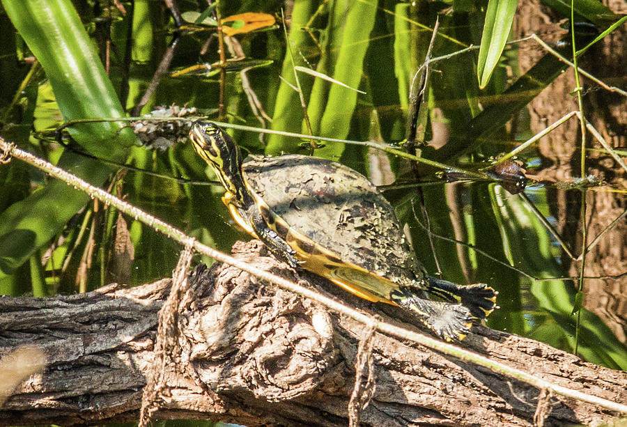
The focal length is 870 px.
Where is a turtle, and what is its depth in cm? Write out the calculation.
Location: (336, 230)
Opposite edges: (189, 134), (484, 317)
Apparent size = sqrt((484 - 189)**2 + (317 - 134)**2) = 347 px
Physical size ~ 30.0 cm
Distance from the camera = focal length * physical size / apparent size = 870 * 30.0 / 347 = 75.2 cm
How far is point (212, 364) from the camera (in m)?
0.670
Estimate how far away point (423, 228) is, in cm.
90.2
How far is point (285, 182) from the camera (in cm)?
78.0
